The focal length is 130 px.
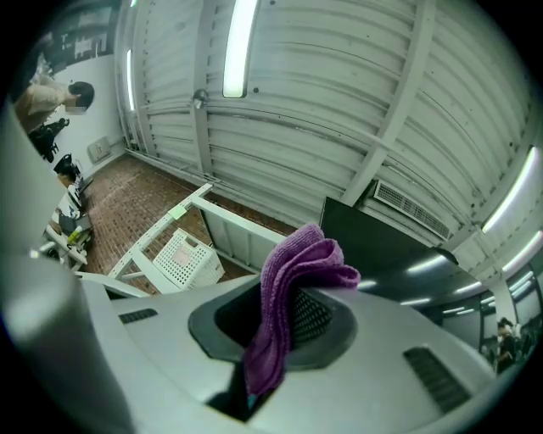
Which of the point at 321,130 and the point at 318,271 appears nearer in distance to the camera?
the point at 318,271

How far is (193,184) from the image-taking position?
5.813 ft

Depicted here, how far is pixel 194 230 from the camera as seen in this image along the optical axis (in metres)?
1.26

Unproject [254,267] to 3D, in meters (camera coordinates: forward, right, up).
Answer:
(1.042, -0.183, -0.453)

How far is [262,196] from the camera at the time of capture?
1.91m

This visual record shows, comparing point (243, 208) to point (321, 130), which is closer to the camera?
point (321, 130)

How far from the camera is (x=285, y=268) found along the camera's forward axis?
0.08 metres

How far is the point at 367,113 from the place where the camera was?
774mm

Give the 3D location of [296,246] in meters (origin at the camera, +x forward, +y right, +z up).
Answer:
(0.087, 0.015, -0.022)

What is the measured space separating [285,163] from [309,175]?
309mm

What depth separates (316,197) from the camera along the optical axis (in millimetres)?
1561

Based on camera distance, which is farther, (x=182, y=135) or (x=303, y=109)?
(x=182, y=135)

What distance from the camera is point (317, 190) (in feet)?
4.91

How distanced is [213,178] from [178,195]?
0.56 metres

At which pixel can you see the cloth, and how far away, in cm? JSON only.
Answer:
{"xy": [275, 297], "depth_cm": 7.7}

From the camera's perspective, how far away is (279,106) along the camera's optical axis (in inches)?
33.69

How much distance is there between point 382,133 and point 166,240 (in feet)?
7.35

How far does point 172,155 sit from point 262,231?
2928mm
